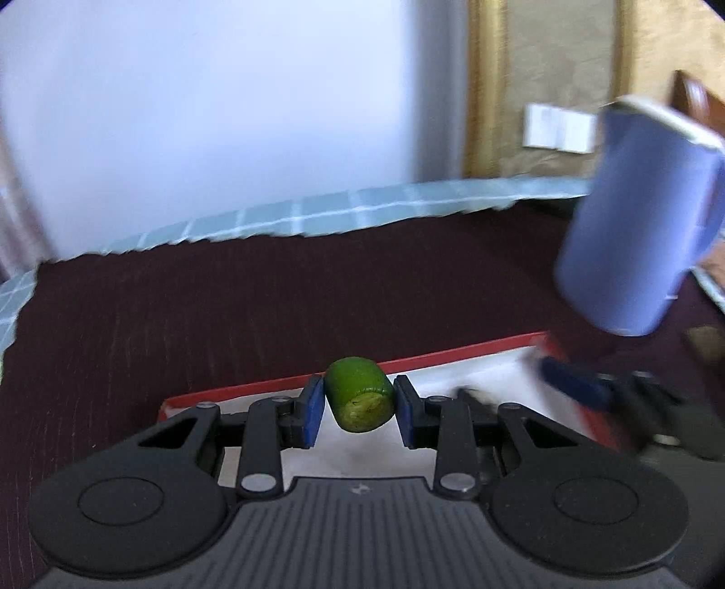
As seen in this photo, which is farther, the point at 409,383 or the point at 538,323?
the point at 538,323

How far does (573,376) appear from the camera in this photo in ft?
0.634

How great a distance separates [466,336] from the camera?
302 mm

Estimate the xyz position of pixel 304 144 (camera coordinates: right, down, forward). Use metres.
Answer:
(-0.120, -0.342, 0.678)

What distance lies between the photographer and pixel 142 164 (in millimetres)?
651

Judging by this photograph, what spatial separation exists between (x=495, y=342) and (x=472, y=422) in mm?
178

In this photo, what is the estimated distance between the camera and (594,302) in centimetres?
29.6

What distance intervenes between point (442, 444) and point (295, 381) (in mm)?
177

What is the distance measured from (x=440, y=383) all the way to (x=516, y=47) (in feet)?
1.996

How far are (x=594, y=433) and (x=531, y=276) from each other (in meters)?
0.209

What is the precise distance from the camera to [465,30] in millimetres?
436

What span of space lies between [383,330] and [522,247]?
0.737 feet

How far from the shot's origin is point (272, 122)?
636 mm

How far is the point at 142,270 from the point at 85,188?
1.858 ft

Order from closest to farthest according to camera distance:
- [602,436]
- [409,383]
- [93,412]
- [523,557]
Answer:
[523,557] < [409,383] < [602,436] < [93,412]

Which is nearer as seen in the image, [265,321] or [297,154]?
[265,321]

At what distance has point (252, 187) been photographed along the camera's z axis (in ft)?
2.410

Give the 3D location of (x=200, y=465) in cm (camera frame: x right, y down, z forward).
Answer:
(-3.8, 3.9, 6.7)

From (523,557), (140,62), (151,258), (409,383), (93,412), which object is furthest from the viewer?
(140,62)

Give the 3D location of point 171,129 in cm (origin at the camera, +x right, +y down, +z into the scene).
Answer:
(-42.2, -38.7, 60.9)

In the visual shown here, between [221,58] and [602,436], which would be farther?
[221,58]

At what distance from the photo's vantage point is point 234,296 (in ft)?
1.165

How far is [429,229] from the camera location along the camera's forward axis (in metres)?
0.425
